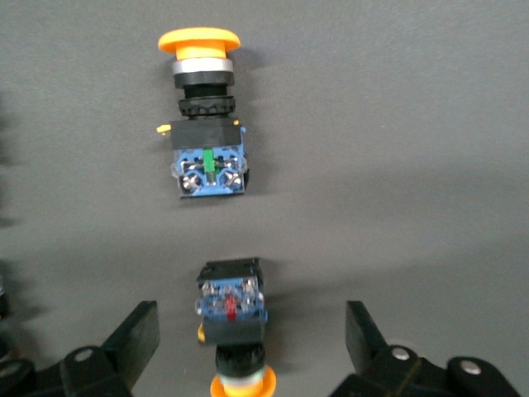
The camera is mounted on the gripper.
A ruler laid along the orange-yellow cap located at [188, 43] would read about 37 mm.
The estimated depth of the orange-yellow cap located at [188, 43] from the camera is 143 mm.
